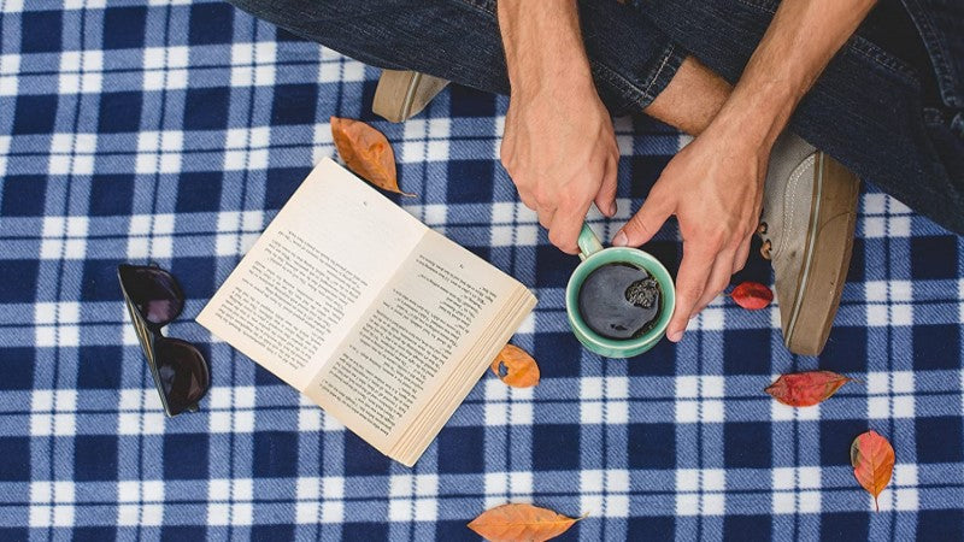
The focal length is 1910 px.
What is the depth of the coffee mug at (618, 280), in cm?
153.3
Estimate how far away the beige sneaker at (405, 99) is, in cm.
164.0
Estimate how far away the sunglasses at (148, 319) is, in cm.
163.2
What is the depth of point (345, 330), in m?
1.629
